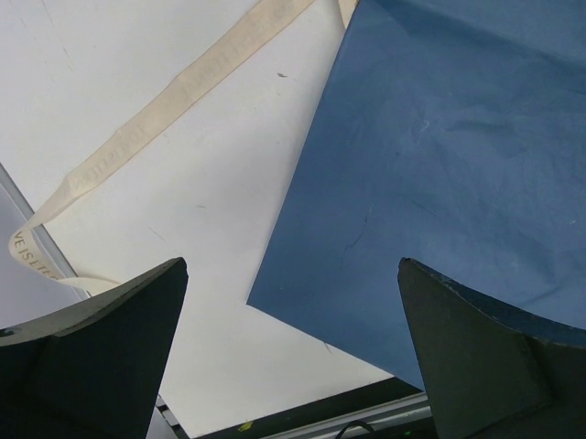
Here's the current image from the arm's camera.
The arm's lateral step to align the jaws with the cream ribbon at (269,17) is 21 mm to the left.
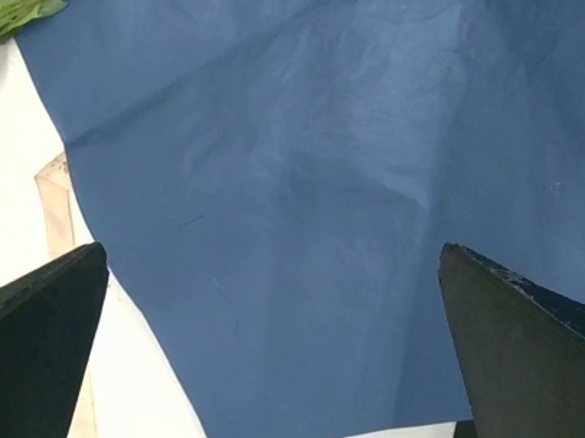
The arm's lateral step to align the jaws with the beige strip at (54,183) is 170 mm to the left.
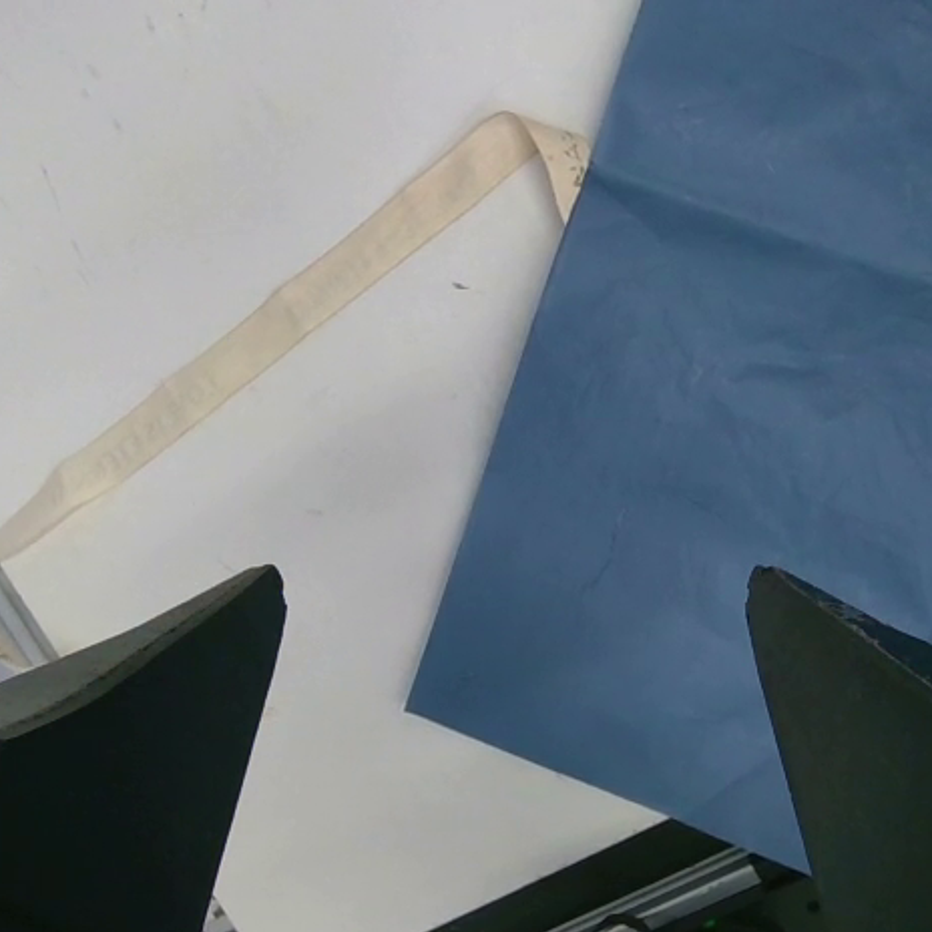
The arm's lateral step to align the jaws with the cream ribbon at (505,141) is 11 mm to the left.
